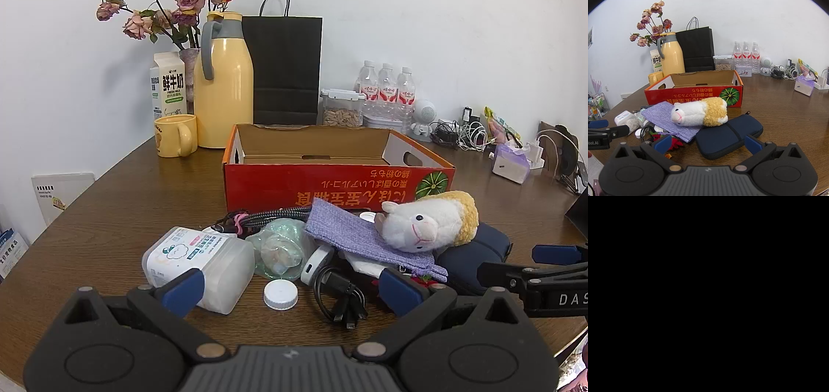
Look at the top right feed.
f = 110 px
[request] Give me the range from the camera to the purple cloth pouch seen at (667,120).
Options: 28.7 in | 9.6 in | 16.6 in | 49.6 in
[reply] 9.6 in
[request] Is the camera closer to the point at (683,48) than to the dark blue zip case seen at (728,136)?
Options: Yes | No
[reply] No
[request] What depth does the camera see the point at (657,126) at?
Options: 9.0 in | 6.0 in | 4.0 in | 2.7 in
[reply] 9.0 in
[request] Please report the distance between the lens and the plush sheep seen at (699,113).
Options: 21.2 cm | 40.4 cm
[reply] 21.2 cm
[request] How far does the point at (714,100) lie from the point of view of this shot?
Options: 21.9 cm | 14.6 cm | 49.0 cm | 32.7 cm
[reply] 21.9 cm
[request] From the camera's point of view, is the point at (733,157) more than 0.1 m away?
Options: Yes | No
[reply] Yes
